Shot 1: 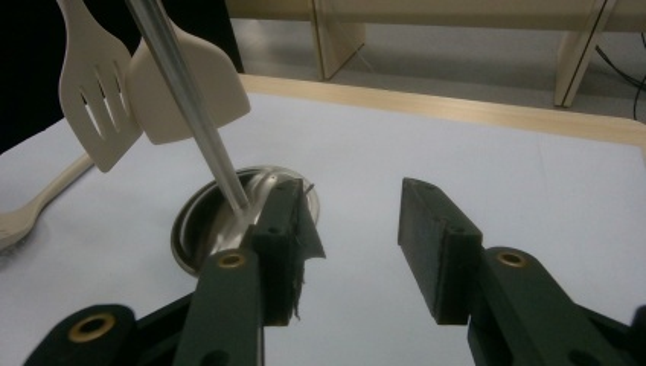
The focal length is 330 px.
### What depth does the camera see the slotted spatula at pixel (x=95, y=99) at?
226 millimeters

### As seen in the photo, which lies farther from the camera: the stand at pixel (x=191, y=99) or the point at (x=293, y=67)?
the point at (x=293, y=67)

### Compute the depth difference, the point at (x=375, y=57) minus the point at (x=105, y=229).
1662 millimeters

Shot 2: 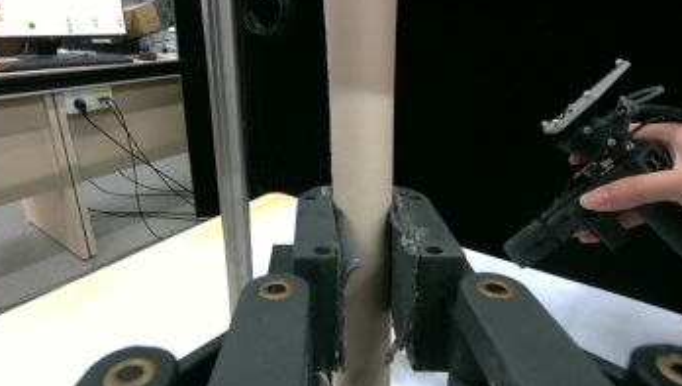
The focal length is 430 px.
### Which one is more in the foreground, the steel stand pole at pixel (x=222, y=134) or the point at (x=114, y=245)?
the steel stand pole at pixel (x=222, y=134)

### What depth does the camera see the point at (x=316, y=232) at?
86 millimeters

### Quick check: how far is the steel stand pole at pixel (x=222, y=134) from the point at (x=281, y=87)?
1276 millimeters

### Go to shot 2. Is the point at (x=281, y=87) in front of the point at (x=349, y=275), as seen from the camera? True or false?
false

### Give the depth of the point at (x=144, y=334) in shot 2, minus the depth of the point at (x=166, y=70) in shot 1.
176 millimeters

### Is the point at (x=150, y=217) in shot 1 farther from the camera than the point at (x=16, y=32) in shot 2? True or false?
false

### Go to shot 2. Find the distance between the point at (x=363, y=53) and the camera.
85 millimeters

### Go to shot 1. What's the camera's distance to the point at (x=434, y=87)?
1697 millimeters

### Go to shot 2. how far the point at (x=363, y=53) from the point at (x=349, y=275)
46 millimeters

